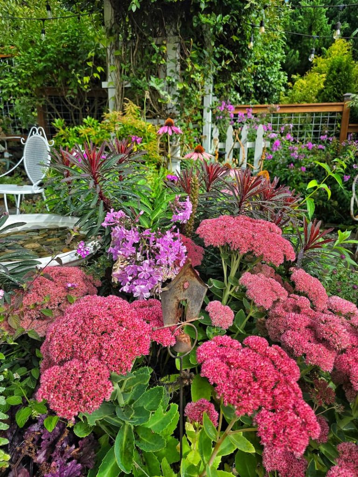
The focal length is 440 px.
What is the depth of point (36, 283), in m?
0.946
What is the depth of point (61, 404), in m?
0.643
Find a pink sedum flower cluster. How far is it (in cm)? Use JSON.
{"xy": [94, 350], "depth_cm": 69.7}
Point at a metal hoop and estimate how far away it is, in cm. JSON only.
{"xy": [194, 343], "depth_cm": 76.3}
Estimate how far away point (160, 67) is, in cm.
284.0
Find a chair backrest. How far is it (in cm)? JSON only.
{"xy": [36, 154], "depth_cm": 306.4}
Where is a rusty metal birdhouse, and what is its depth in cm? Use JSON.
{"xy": [183, 303], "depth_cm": 74.9}
